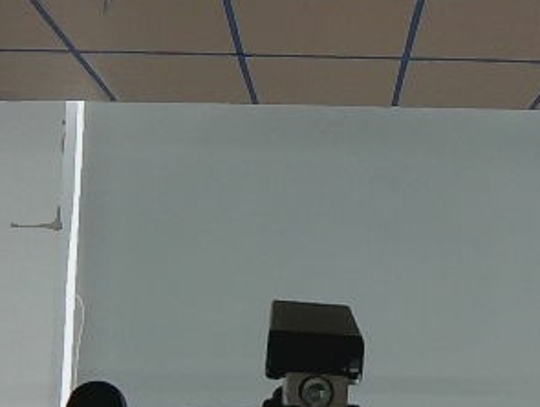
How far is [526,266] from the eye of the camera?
254.3cm

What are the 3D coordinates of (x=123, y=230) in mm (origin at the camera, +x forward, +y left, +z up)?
(2643, 443, -82)

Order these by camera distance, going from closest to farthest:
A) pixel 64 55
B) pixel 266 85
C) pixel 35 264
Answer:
pixel 64 55
pixel 266 85
pixel 35 264

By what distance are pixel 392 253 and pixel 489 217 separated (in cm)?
32.2

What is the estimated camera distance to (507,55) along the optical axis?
3.966ft

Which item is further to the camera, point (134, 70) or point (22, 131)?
point (22, 131)

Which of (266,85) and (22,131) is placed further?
(22,131)

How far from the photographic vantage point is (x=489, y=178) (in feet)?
8.53

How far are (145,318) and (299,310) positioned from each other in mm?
2386

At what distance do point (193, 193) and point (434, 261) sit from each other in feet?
2.52

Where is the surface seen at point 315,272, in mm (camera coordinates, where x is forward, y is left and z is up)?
(2584, -139, -209)

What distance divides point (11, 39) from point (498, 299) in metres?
1.75

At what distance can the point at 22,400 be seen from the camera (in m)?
2.57

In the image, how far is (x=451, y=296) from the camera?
2.54 m

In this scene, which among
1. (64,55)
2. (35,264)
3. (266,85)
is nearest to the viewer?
(64,55)

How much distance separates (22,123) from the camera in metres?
2.71

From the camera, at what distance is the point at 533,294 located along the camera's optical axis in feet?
8.29

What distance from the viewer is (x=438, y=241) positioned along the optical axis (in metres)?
2.58

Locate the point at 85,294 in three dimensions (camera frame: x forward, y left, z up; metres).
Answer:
(2.613, 0.553, -0.274)

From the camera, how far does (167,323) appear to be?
8.479ft

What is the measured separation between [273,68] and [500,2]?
1.259 ft

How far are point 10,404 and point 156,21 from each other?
1.76m
